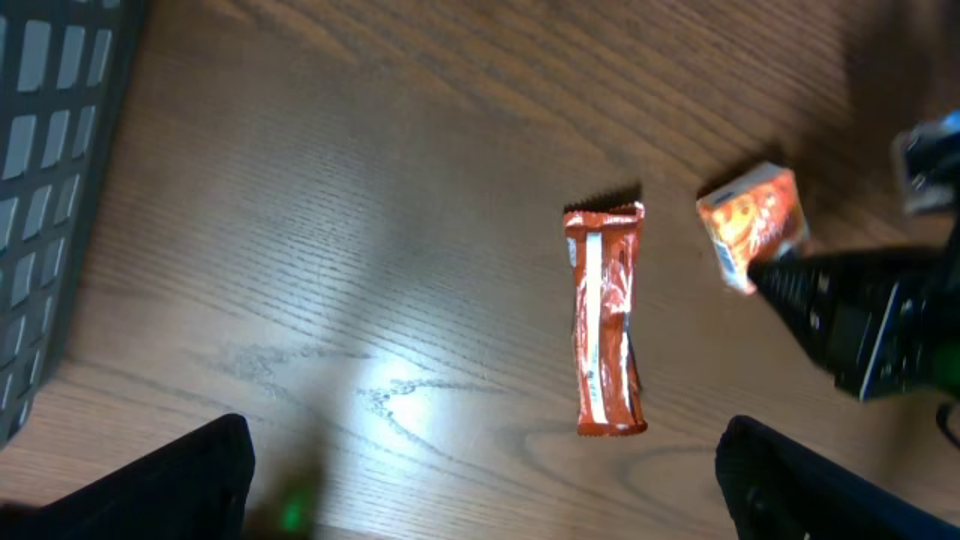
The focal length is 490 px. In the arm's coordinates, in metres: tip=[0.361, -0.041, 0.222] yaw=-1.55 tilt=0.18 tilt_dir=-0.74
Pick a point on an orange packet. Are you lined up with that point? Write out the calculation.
Orange packet: pixel (602, 231)
Spot straight below the gripper: (437, 208)
Offset right in the image ≈ 0.105 m
Offset up in the image ≈ -0.013 m
Image right, in the arm's axes = (cos(yaw), sin(yaw)) = (cos(-1.55), sin(-1.55)) = (0.021, -1.000)
Image up, in the arm's axes = (-sin(yaw), cos(yaw)) = (1.000, 0.021)
Move = offset right × image right + offset up × image up = 0.105 × (0.021, -1.000) + (-0.013) × (1.000, 0.021) = (-0.011, -0.105) m
Goal = tip + move = (0.361, -0.041) + (-0.011, -0.105) = (0.350, -0.146) m
Length of the move = √((-0.011)² + (-0.105)²) = 0.106 m
Lined up (within 0.02 m)? 0.106 ≥ 0.02, so no
